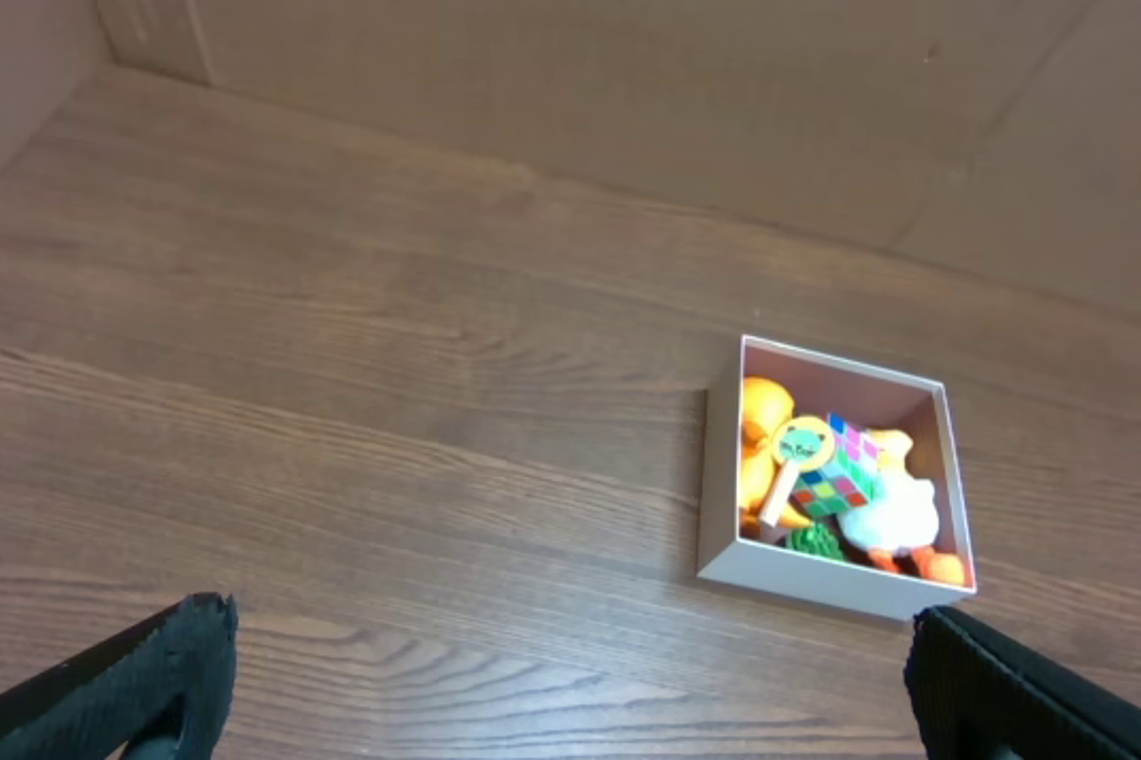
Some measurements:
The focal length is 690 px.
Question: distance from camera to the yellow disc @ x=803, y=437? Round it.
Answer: 0.57 m

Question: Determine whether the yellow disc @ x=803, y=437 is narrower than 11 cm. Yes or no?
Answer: Yes

